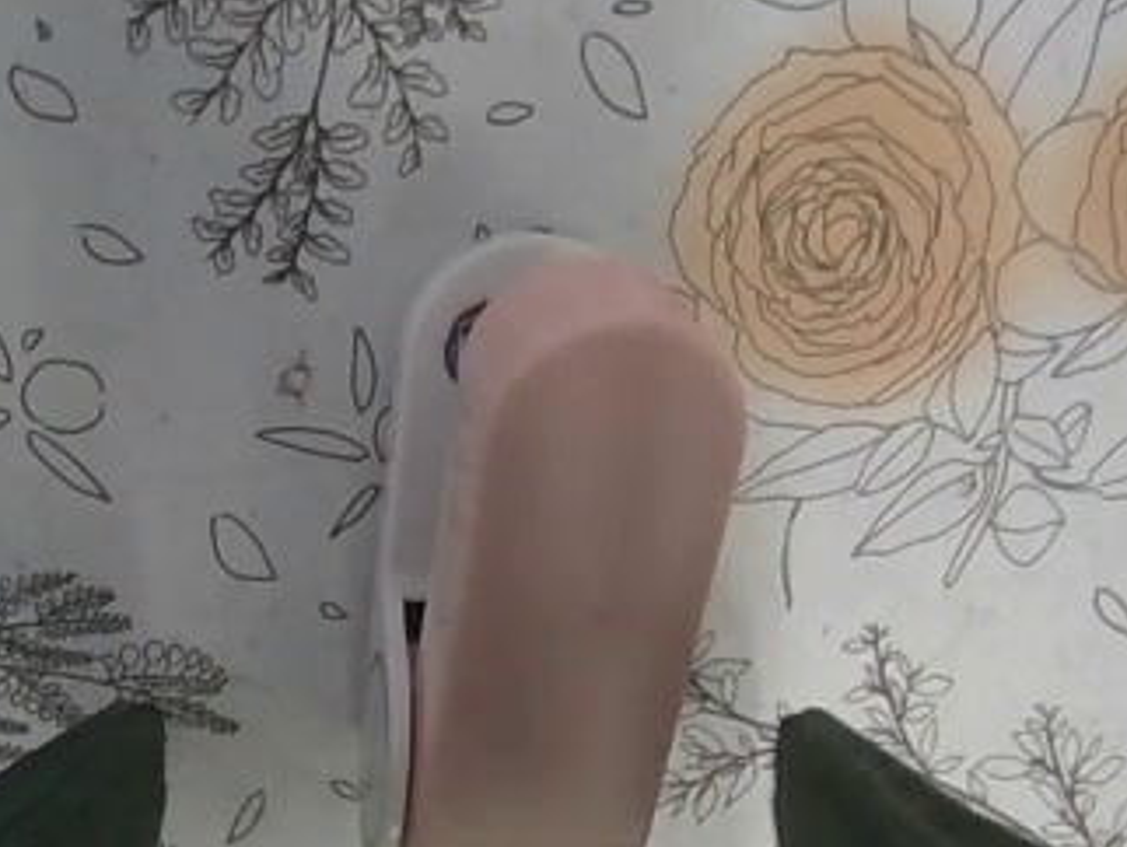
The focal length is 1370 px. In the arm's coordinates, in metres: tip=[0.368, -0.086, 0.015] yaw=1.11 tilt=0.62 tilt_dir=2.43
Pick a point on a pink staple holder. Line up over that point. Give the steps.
Pink staple holder: at (568, 407)
Spot straight below the gripper: (460, 734)
Offset right in the picture ≈ 0.004 m
Offset up in the picture ≈ 0.042 m
Picture right, in the arm's axes = (cos(yaw), sin(yaw)) = (cos(1.11), sin(1.11)) = (0.445, 0.896)
Picture up, in the arm's axes = (-sin(yaw), cos(yaw)) = (-0.896, 0.445)
Move = offset right × picture right + offset up × picture up = 0.004 × (0.445, 0.896) + 0.042 × (-0.896, 0.445) = (-0.036, 0.022) m
Target = tip + move = (0.368, -0.086) + (-0.036, 0.022) = (0.332, -0.064) m
Length of the move = √((-0.036)² + 0.022²) = 0.042 m
Lined up before the move (within 0.02 m)? 0.042 ≥ 0.02, so no
